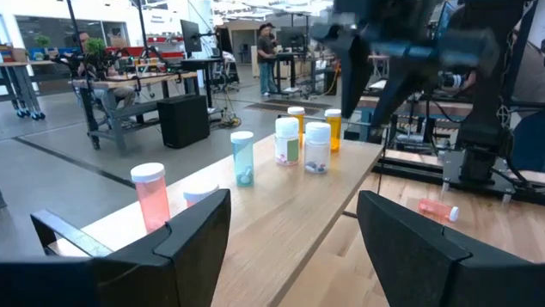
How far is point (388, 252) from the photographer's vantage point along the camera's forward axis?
8.3 centimetres

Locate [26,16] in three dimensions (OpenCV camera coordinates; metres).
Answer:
(-3.809, -2.113, 4.310)

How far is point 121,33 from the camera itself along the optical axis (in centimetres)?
462.3

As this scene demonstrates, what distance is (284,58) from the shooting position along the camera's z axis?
17.305 feet

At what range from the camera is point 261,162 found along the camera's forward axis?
40.0 cm

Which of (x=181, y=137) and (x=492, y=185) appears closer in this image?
(x=492, y=185)

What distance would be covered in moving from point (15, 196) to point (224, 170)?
2.92 metres

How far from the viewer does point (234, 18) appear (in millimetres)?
5066

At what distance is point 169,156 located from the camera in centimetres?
310.3

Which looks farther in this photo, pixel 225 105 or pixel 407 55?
pixel 225 105

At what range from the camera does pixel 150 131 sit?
406.4 cm

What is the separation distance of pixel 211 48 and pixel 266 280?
187.06 inches

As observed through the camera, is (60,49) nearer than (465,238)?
No

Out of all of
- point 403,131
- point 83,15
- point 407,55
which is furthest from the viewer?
point 83,15

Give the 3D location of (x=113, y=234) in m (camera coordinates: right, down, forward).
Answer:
(-0.145, 0.074, 0.253)

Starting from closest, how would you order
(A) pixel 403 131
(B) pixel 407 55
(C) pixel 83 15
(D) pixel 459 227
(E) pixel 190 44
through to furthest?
(B) pixel 407 55 < (D) pixel 459 227 < (A) pixel 403 131 < (E) pixel 190 44 < (C) pixel 83 15

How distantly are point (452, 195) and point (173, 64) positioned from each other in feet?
11.93

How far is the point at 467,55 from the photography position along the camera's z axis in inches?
9.83

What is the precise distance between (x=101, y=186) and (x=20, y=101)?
3.61 metres

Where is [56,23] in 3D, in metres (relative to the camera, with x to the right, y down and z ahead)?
(-3.514, -2.109, 4.512)

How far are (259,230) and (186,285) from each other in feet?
0.64

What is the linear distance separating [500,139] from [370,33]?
452mm

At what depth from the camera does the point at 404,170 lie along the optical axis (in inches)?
26.10
